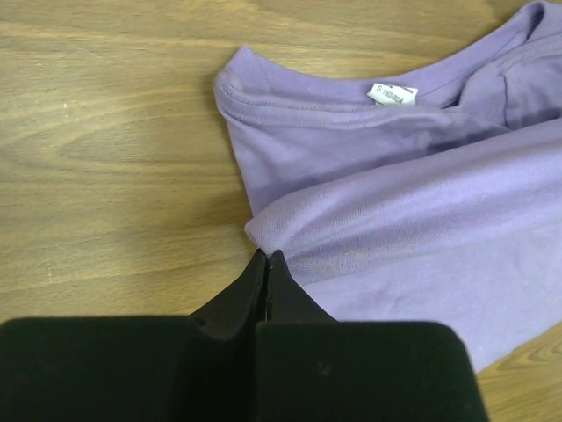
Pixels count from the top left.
Q1. Nearer to camera: point (436,50), or point (278,199)?
(1) point (278,199)
(2) point (436,50)
A1. 1

Q2. Depth of point (202,174) from the viewer?
(1) 45.7 cm
(2) 73.3 cm
(3) 17.8 cm
(4) 28.5 cm
A2. 3

Q3. Estimate the distance between the camera and point (182,236).
(1) 18.4 cm
(2) 56.1 cm
(3) 10.5 cm
(4) 32.1 cm
A3. 1

Q4. Is the gap between the camera and point (217,268) smaller than 41 cm?
(1) Yes
(2) No
A4. 1

Q5. What depth does the camera see point (306,165) at?
(1) 13.2 cm
(2) 18.8 cm
A5. 2

